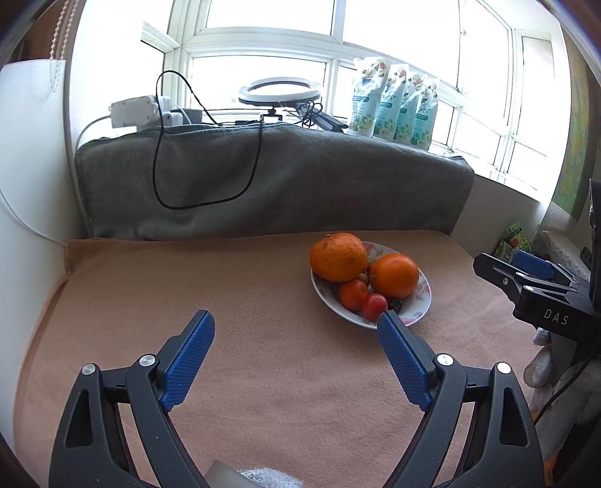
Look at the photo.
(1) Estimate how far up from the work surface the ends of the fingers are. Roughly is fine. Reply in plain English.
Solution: The drop is 12 centimeters.
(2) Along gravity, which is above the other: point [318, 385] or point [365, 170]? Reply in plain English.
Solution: Point [365, 170] is higher.
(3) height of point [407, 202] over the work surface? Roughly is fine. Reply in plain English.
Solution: Its height is 8 centimeters.
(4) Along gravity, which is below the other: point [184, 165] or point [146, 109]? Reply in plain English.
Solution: Point [184, 165] is lower.
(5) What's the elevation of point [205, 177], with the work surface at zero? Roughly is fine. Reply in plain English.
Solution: Its height is 12 centimeters.
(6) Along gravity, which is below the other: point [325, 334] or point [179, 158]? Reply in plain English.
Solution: Point [325, 334] is lower.
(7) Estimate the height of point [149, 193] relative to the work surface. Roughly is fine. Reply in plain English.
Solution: It's 10 centimeters up.
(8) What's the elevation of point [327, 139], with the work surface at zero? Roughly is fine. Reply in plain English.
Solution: It's 18 centimeters up.
